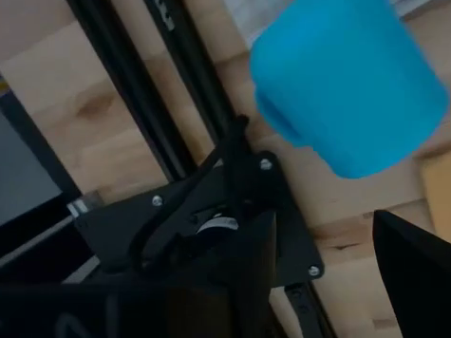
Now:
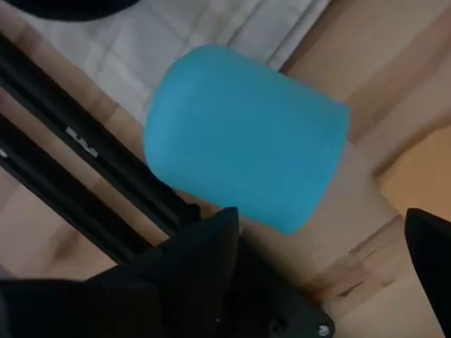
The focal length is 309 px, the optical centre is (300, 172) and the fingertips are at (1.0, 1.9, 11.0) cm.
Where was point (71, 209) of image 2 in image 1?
[124, 73]
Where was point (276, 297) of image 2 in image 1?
[285, 229]
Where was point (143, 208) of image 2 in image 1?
[197, 99]
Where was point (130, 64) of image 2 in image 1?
out of view
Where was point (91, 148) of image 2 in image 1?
[169, 18]
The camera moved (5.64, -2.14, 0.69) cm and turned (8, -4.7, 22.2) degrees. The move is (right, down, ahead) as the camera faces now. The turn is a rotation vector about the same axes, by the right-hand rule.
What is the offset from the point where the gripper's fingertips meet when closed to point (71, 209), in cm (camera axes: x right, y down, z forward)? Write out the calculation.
Match in image 1: (124, 73)
Lens distortion: small
Without the rotation = (124, 73) rotated by (-8, 4.7, -22.2) degrees = (144, 185)
Parallax in x = 144 - 71 = 73 px
Pixels from centre = 144 - 300 = -156 px
Depth = (focal length * move right - pixels from centre * move ahead) / parallax = (309 * 5.64 - (-156) * 0.69) / 73 = (1742.76 - (-107.64)) / 73 = 1850.4 / 73 = 25.3 cm
Right of the camera: about -19.0 cm
Down from the camera: about 3.0 cm
Offset = (right, down, depth) - fingertips = (-19.0, 3.0, 25.3) - (1.0, 1.9, 11.0) = (-20.0, 1.1, 14.3) cm
If I closed now, would that point be between the fingertips? no
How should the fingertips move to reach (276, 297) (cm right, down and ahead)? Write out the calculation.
Match in image 1: (285, 229)
Lens distortion: small
Without the rotation = (285, 229) rotated by (-8, 4.7, -22.2) degrees = (342, 271)
Parallax in x = 342 - 276 = 66 px
Pixels from centre = 342 - 300 = 42 px
Depth = (focal length * move right - pixels from centre * move ahead) / parallax = (309 * 5.64 - 42 * 0.69) / 66 = (1742.76 - 28.98) / 66 = 1713.78 / 66 = 26.0 cm
Right of the camera = (x - centre x) * depth / focal length = (276 - 300) * 26.0 / 309 = -2.0 cm
Down from the camera = (y - centre y) * depth / focal length = (297 - 172) * 26.0 / 309 = 10.5 cm
Offset = (right, down, depth) - fingertips = (-2.0, 10.5, 26.0) - (1.0, 1.9, 11.0) = (-3.0, 8.6, 15.0) cm
If I closed now, would that point be between the fingertips? no
